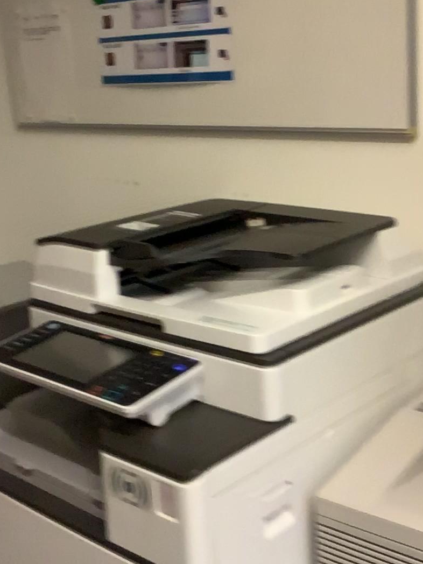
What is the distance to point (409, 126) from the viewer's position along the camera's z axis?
5.11 feet

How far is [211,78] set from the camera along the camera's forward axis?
1825 millimetres

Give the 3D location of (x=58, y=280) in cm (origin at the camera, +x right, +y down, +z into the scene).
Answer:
(-27, 0, 150)

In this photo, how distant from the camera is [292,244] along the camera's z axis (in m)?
1.49

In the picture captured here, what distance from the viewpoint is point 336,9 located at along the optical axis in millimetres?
1584

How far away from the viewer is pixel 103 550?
1.28 metres

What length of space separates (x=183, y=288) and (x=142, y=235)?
0.14 meters

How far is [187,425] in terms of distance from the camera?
1.24m

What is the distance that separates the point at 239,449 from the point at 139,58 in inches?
41.7

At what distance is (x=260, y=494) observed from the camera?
1.18m

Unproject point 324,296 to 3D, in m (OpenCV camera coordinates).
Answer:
(0.18, 0.02, 1.38)

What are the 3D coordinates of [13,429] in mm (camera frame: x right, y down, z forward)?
(-340, 253, 1517)

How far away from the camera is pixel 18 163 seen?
7.72 ft

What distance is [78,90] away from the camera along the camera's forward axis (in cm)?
210
